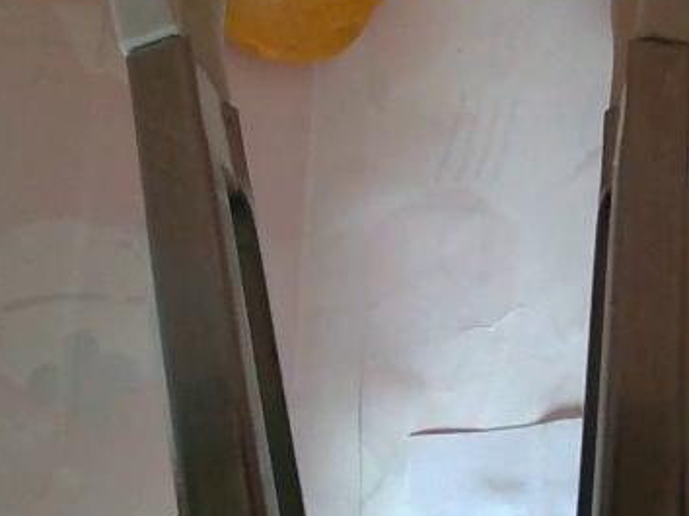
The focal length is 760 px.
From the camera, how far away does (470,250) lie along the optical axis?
25.4cm

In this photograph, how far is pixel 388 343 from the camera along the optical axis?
29.2cm

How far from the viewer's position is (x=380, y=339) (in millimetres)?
295

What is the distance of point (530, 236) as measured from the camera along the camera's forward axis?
0.234m

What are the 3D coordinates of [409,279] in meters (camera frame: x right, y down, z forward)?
(0.024, 0.008, 0.276)

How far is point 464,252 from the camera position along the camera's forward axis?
25.5 centimetres

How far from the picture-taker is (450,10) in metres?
0.236

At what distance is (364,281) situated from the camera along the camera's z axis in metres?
0.294

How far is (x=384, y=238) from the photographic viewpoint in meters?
0.281

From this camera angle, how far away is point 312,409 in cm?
33.4
